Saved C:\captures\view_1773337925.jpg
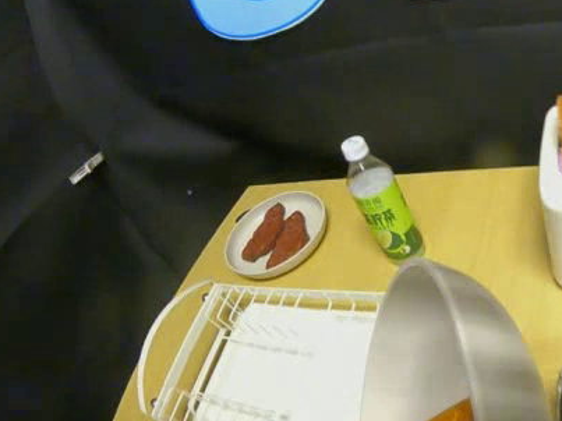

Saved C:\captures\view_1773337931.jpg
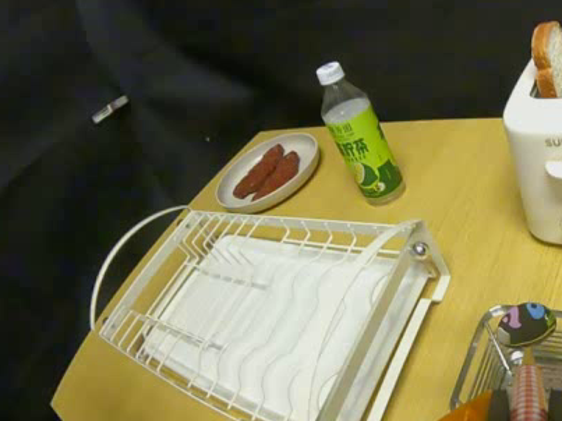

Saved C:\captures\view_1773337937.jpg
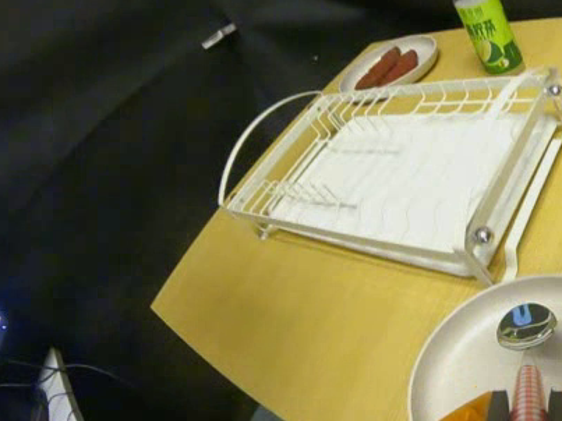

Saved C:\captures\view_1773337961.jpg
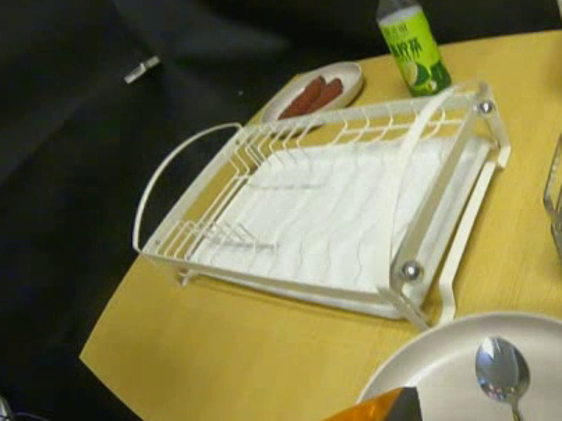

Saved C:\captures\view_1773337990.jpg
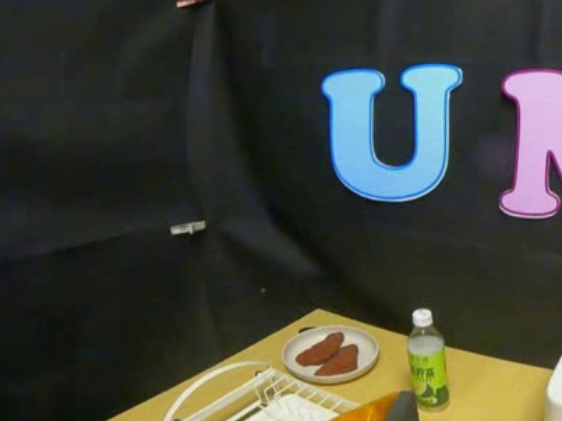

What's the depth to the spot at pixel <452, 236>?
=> The depth at the spot at pixel <452, 236> is 833 millimeters.
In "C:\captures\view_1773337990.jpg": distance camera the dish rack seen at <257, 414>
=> From the lens, the dish rack seen at <257, 414> is about 718 millimeters away.
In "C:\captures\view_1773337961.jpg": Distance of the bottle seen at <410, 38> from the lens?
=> The distance between the lens and the bottle seen at <410, 38> is 500 millimeters.
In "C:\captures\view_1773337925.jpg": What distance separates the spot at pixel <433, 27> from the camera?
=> The depth at the spot at pixel <433, 27> is 603 millimeters.
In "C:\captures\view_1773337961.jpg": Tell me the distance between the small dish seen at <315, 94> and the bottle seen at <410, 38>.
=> The estimated distance from the bottle seen at <410, 38> to the small dish seen at <315, 94> is 275 millimeters.
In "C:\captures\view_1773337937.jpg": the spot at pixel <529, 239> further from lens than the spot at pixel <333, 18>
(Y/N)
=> N
